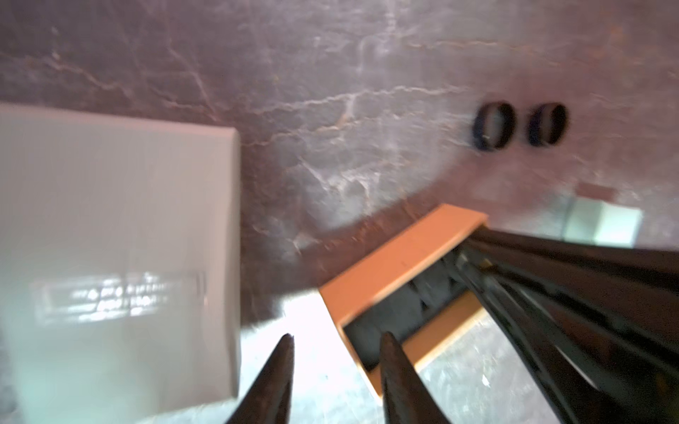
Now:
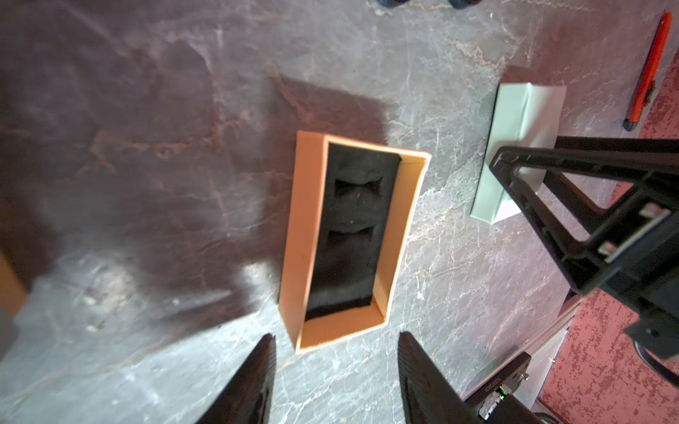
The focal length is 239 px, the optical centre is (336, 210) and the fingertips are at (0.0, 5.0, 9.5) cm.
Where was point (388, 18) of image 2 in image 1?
[484, 157]
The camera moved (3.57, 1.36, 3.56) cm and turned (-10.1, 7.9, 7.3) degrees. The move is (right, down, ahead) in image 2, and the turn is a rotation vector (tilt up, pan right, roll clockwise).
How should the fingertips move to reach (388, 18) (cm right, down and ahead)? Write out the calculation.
Same point in image 1: (484, 157)
Lens distortion: small, but non-square pixels can throw off triangulation
Depth ≈ 9.6 cm
Right of the camera ≈ 2.1 cm
Down from the camera ≈ -7.2 cm
From the fingertips = (right, down, depth) - fingertips = (2.1, -7.2, 9.6) - (0.0, 5.0, 9.5) = (2.1, -12.2, 0.1) cm
Between the fingers? no
